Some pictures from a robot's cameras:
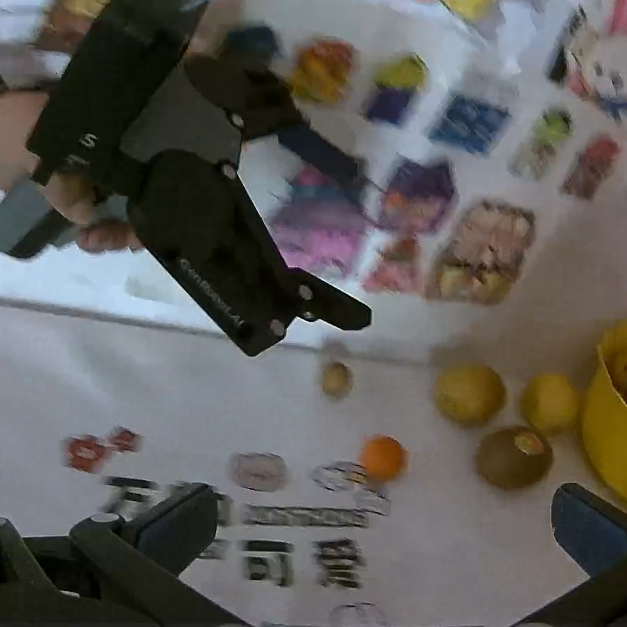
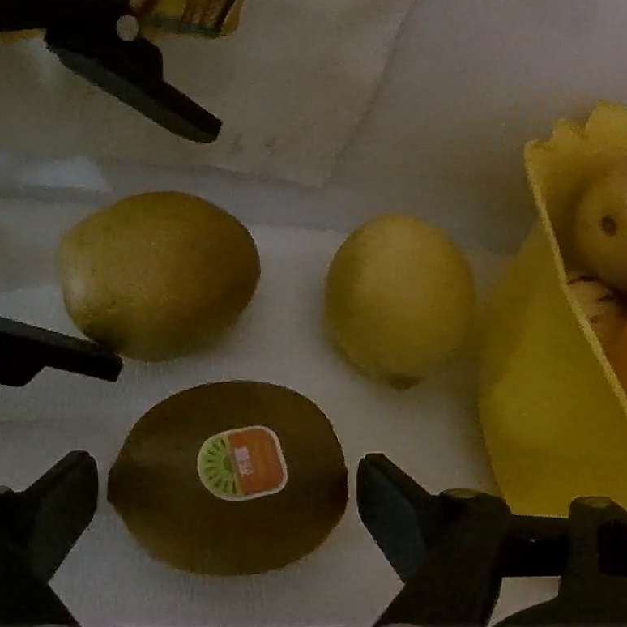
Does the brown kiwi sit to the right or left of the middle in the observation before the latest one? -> right
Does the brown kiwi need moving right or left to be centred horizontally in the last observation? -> right
